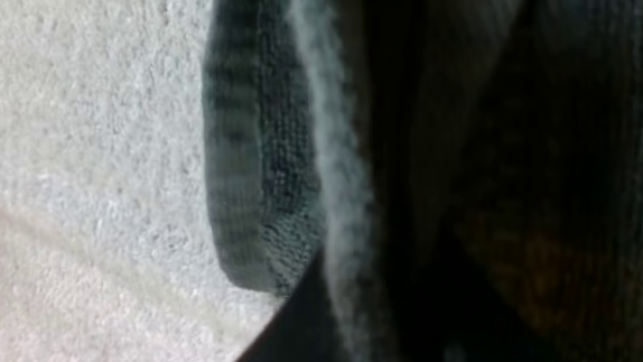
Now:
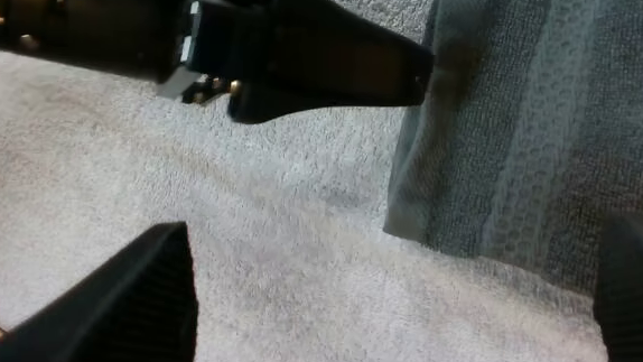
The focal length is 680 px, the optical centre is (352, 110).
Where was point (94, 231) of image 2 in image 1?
out of view
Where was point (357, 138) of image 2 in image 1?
[177, 159]
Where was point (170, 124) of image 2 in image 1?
out of view
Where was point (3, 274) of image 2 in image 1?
out of view
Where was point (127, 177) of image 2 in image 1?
out of view
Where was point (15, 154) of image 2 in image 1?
out of view
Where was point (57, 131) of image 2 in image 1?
out of view
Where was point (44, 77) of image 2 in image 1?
out of view
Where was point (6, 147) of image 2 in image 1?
out of view
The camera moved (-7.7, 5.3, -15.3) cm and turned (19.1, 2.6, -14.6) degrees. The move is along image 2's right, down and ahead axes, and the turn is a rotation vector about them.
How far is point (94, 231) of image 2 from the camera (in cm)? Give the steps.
Match in image 1: out of view, so can't triangulate
Depth ≈ 41.9 cm
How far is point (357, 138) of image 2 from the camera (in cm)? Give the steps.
Match in image 1: (177, 159)
Lens distortion: small
Corrected for the turn = (177, 159) rotated by (-19.1, -2.6, 14.6) degrees = (92, 345)
Disparity in x = 92 - 357 = -265 px
Pixels from centre = 92 - 352 = -260 px
Depth = (focal length * move right - pixels from centre * move ahead) / disparity = (680 * (-7.7) - (-260) * (-15.3)) / (-265) = (-5236 - 3978) / (-265) = -9214 / (-265) = 34.8 cm
